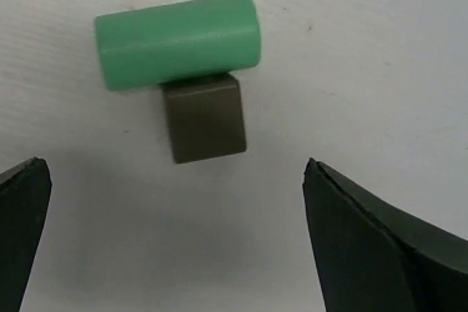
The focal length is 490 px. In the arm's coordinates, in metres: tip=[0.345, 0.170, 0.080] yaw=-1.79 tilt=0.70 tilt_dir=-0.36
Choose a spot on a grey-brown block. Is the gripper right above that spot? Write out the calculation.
Grey-brown block: pixel (202, 106)
Spot straight below the gripper: (168, 141)
Gap right in the image: about 0.013 m
Gap up in the image: about 0.013 m
Image right, in the arm's axes = (cos(yaw), sin(yaw)) = (cos(-1.79), sin(-1.79)) = (-0.217, -0.976)
Image up, in the arm's axes = (-sin(yaw), cos(yaw)) = (0.976, -0.217)
Move = gap right * image right + gap up * image up = 0.013 * (-0.217, -0.976) + 0.013 * (0.976, -0.217) = (0.010, -0.016) m
Goal = tip + move = (0.345, 0.170) + (0.010, -0.016) = (0.355, 0.154) m
Distance to move = sqrt(0.010^2 + (-0.016)^2) = 0.019 m
Lined up (within 0.02 m)? 0.019 < 0.02, so yes
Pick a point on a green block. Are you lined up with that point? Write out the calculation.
Green block: pixel (150, 46)
Spot straight below the gripper: (168, 141)
Gap right in the image: about -0.007 m
Gap up in the image: about 0.035 m
Image right, in the arm's axes = (cos(yaw), sin(yaw)) = (cos(-1.79), sin(-1.79)) = (-0.217, -0.976)
Image up, in the arm's axes = (-sin(yaw), cos(yaw)) = (0.976, -0.217)
Move = gap right * image right + gap up * image up = -0.007 * (-0.217, -0.976) + 0.035 * (0.976, -0.217) = (0.036, -0.001) m
Goal = tip + move = (0.345, 0.170) + (0.036, -0.001) = (0.381, 0.169) m
Distance to move = sqrt(0.036^2 + (-0.001)^2) = 0.036 m
Lined up (within 0.02 m)? 0.036 >= 0.02, so no
